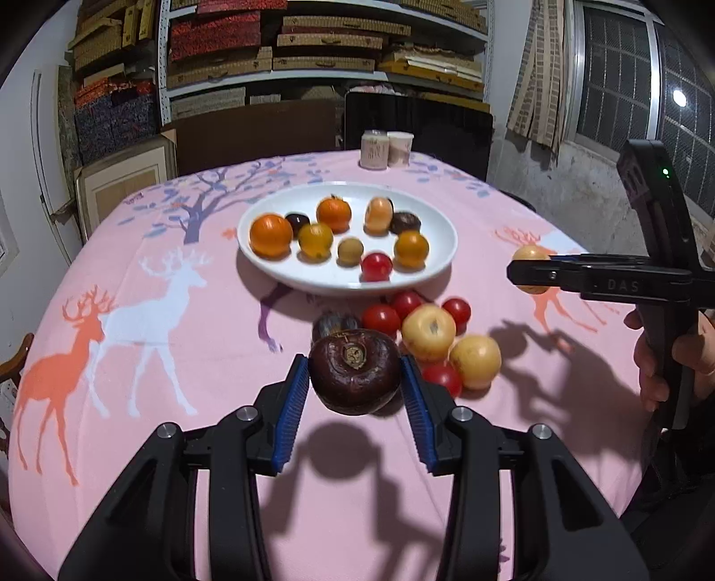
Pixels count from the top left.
Q: What's the camera's distance to the pink tablecloth at (179, 357), in millimeters? Tell me briefly.
A: 192mm.
Q: What's the camera's distance to the dark brown fruit at (355, 371), in millimeters? Tell me briefly.
A: 114mm.
Q: What's the camera's distance to the spot at (384, 263), in millimeters? Tell me briefly.
A: 254mm.
